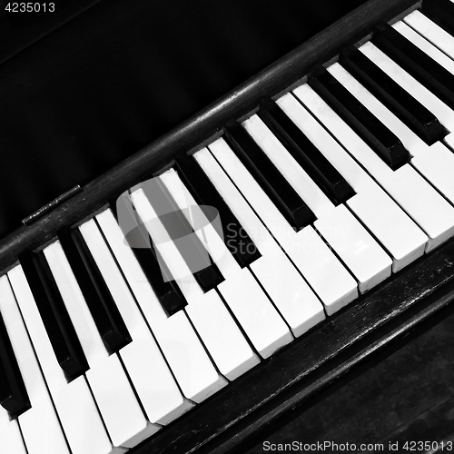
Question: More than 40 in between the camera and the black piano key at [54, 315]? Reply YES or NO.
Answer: NO

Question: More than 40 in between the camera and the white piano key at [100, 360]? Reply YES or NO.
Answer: NO

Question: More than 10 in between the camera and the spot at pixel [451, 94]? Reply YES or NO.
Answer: YES

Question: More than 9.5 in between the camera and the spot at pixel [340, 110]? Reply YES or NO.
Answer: YES

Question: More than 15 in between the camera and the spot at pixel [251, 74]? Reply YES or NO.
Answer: YES

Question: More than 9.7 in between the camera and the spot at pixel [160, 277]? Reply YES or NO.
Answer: YES

